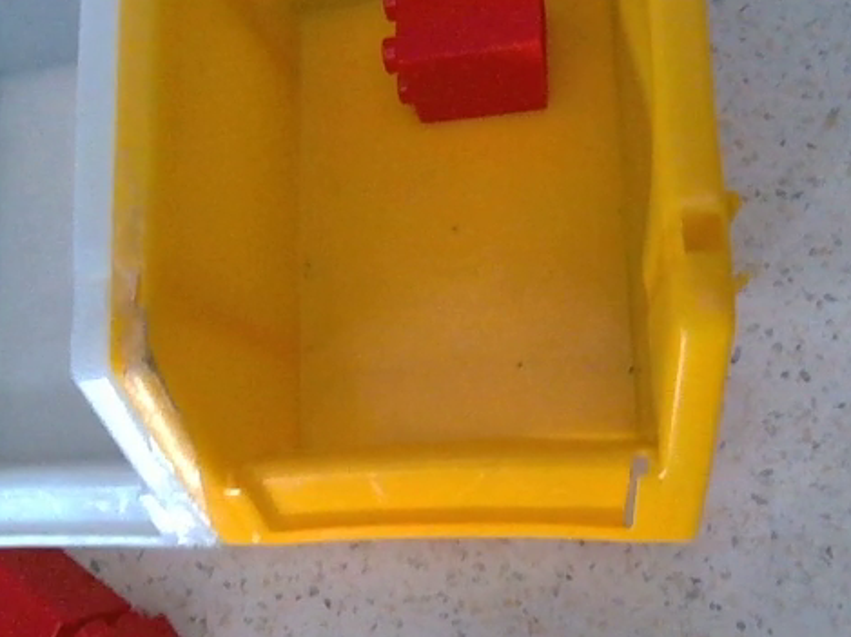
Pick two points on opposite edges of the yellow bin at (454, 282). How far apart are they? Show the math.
Real span ≈ 13.2 cm
Opposite edges: (75, 258), (732, 258)
Span in the image = 732 - 75 = 657 px
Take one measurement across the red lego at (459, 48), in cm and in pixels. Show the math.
Real span ≈ 4.4 cm
Opposite edges: (381, 48), (545, 48)
Span in the image = 545 - 381 = 164 px
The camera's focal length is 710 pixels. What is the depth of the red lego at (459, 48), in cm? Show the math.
Distance = focal length · real span / span in the image = 710 · 4.4 / 164 = 19.0 cm
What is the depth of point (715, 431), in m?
0.14
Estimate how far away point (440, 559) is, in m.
0.21
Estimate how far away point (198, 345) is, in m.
0.16
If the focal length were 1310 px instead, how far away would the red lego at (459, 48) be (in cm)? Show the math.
Distance = focal length · real span / span in the image = 1310 · 4.4 / 164 = 35.1 cm
